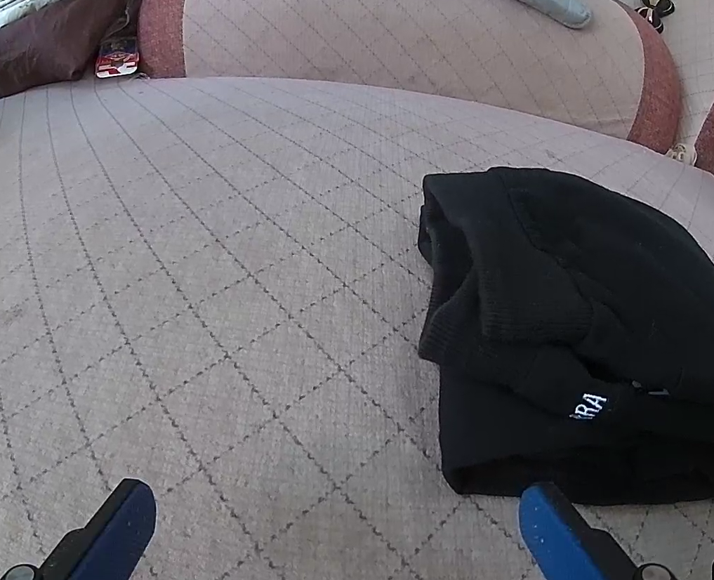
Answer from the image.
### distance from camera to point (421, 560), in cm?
Approximately 11.7cm.

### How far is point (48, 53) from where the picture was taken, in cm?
The depth is 39.3cm.

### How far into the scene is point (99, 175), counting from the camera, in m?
The depth is 0.270m.

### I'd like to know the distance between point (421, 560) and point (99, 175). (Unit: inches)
approx 12.2in

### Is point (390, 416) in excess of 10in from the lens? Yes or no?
no

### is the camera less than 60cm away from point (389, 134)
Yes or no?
yes

